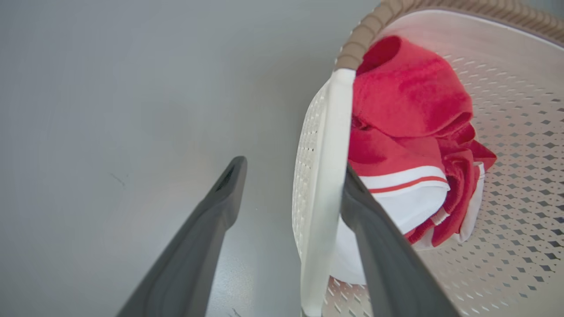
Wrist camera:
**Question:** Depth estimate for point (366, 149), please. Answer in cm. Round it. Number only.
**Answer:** 14

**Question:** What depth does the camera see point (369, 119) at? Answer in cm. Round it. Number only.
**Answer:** 14

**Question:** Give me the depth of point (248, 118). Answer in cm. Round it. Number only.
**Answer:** 21

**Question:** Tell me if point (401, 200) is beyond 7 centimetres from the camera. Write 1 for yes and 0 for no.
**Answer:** 1

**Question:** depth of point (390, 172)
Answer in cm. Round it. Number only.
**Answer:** 13

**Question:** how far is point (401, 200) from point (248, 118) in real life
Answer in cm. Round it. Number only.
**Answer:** 15

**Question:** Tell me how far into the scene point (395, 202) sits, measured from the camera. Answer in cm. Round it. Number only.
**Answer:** 14

